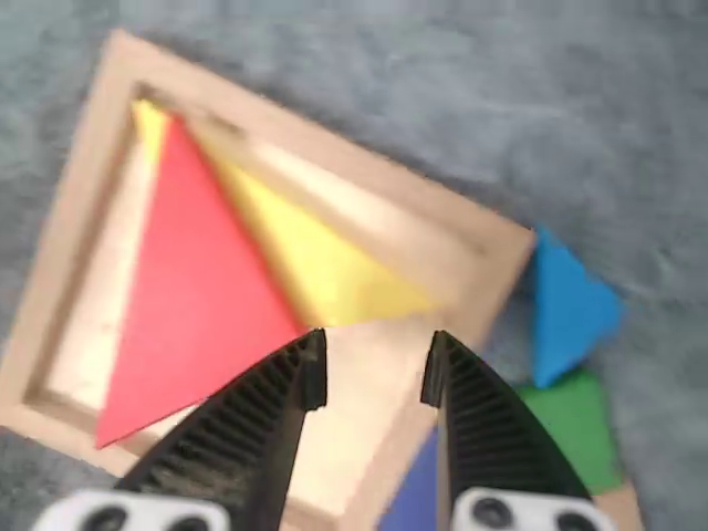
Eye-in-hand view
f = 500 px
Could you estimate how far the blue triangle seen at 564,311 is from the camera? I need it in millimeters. Roughly 141 millimeters from the viewpoint.
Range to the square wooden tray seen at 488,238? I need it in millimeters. 138 millimeters from the camera.
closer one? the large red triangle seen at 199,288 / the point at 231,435 the point at 231,435
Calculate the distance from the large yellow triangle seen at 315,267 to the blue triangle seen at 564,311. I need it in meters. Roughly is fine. approx 0.07 meters
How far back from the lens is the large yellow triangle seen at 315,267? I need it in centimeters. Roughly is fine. 14 centimeters or so.
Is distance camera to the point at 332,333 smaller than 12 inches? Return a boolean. true
